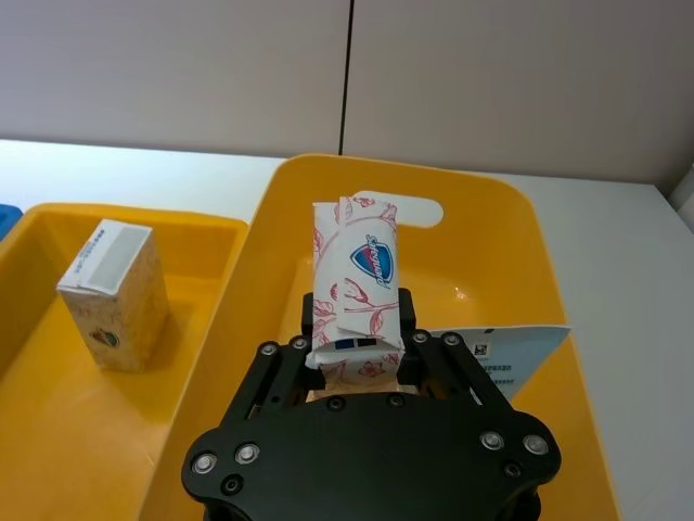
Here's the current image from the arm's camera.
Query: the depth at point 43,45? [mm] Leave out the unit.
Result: 428
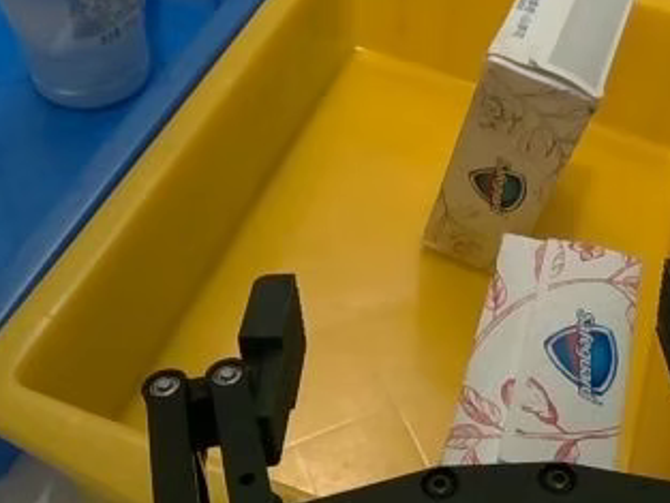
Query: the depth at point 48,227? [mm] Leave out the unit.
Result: 239
